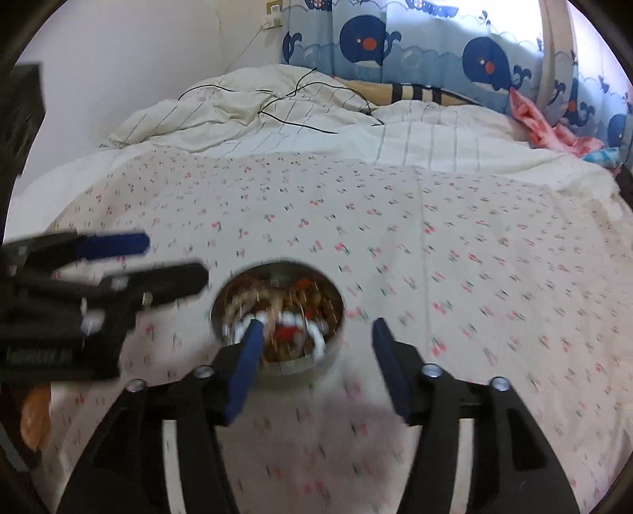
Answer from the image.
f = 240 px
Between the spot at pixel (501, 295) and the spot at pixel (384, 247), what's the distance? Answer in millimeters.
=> Around 140 millimeters, point to point.
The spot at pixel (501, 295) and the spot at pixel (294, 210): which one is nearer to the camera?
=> The spot at pixel (501, 295), I think.
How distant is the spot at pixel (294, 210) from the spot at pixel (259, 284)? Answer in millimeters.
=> Roughly 149 millimeters.
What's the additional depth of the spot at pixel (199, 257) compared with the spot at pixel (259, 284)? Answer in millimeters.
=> That's about 55 millimeters.
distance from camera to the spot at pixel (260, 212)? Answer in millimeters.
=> 316 millimeters.
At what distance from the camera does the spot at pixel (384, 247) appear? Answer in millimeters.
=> It's about 261 millimeters away.
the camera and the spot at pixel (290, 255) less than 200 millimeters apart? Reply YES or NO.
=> NO
